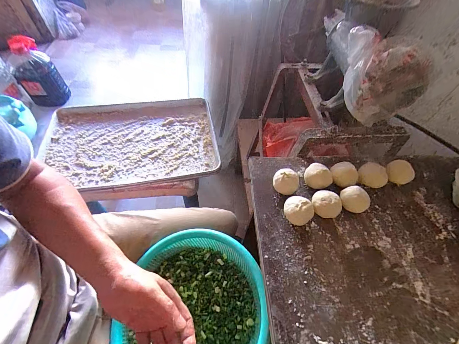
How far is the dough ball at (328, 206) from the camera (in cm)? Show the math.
Edge pixels: (311, 203), (341, 203)
True size ≈ 5.2 cm
Size in pixels = 341 - 311 = 30 px
Focal length ≈ 220 px
Distance from the camera = focal length · true size / size in pixels = 220 · 5.2 / 30 = 38.1 cm
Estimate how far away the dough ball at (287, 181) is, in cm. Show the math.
Edge pixels: (286, 168), (286, 195)
True size ≈ 5.1 cm
Size in pixels = 195 - 168 = 27 px
Distance from the camera = focal length · true size / size in pixels = 220 · 5.1 / 27 = 41.6 cm
